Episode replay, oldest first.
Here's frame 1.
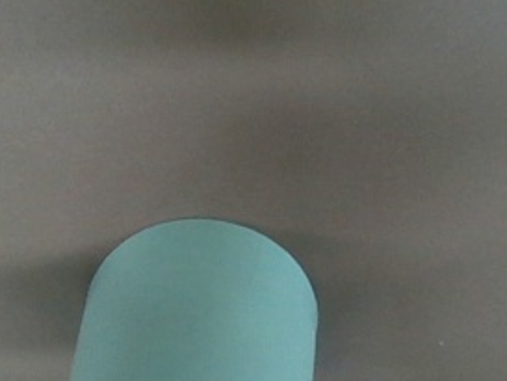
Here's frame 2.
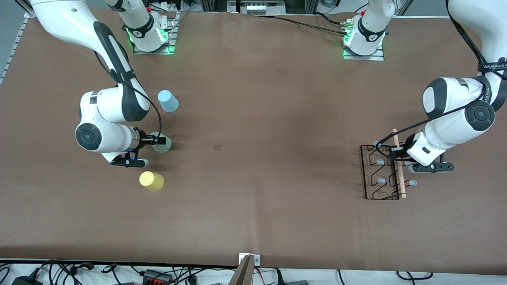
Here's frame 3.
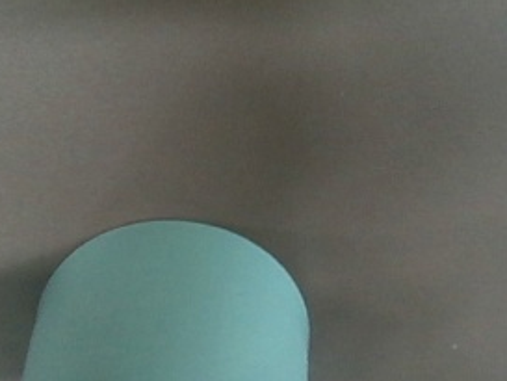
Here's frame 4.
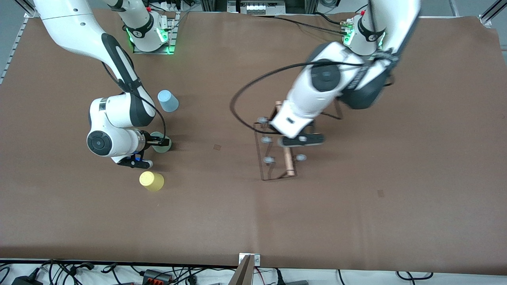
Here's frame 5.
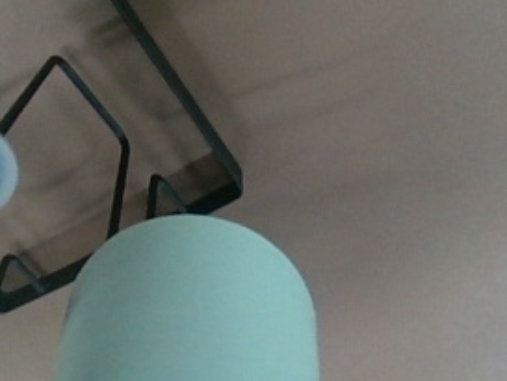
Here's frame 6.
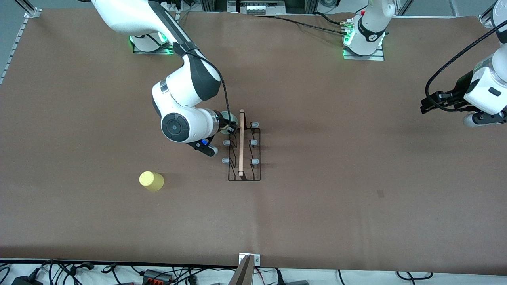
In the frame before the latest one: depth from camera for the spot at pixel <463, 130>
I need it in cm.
The camera is 29.9 centimetres from the spot at pixel <463, 130>.
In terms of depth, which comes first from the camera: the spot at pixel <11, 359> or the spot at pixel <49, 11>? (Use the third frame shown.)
The spot at pixel <49, 11> is closer to the camera.
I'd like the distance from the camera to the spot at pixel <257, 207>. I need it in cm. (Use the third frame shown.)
It's roughly 18.3 centimetres from the lens.
